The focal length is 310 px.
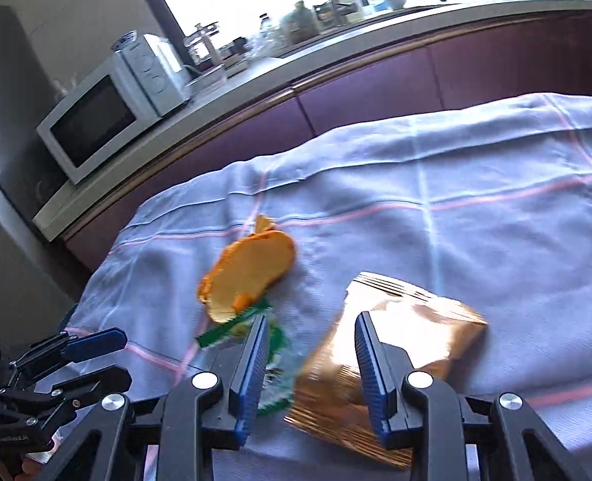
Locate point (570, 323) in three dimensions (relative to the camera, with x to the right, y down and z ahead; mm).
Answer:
(147, 44, 113)

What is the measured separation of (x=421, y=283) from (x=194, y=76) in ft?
3.75

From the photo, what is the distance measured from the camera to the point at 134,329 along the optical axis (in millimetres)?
276

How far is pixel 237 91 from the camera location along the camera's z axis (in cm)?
60.5

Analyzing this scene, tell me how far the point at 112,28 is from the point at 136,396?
130.6 cm

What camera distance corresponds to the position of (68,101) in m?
0.67

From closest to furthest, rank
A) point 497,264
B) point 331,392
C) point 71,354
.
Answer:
point 331,392 < point 497,264 < point 71,354

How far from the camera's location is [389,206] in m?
0.24

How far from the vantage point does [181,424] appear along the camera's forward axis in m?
0.06

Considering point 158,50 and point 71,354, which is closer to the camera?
point 71,354

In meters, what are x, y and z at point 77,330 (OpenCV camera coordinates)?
(-0.289, 0.115, 0.321)

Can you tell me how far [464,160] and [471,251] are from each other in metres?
0.11

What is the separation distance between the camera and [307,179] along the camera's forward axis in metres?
0.32

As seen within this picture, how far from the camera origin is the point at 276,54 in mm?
976

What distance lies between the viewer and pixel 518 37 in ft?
1.93

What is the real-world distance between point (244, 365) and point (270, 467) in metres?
0.09

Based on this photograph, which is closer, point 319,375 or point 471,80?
point 319,375

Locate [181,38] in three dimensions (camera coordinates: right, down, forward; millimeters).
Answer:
(-476, -825, 1009)

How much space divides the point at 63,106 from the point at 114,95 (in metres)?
0.19

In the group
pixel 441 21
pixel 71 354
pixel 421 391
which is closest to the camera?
pixel 421 391

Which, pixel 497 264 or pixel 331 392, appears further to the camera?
pixel 497 264

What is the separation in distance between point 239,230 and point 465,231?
0.21 m

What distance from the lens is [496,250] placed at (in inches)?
6.75
